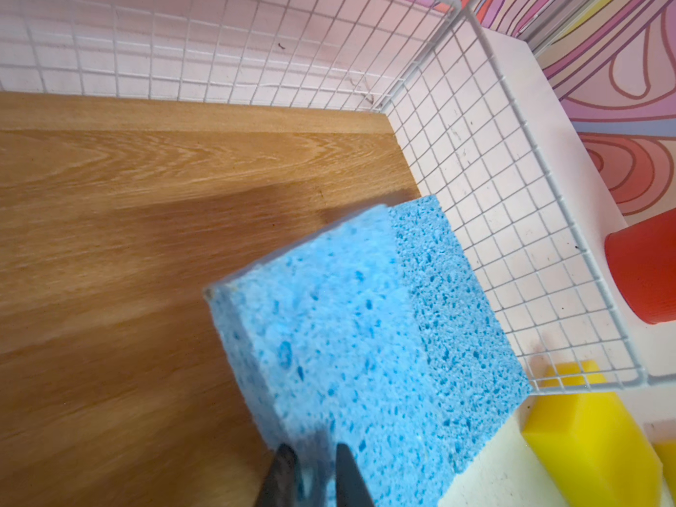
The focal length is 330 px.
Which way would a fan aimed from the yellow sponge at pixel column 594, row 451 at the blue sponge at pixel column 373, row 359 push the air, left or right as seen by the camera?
left
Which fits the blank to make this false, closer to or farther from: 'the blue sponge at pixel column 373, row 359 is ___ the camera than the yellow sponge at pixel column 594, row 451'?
farther from
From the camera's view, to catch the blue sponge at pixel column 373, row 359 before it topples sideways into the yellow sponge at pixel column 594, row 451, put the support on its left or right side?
right
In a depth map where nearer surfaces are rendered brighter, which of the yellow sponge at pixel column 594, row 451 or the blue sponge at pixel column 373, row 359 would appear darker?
the yellow sponge
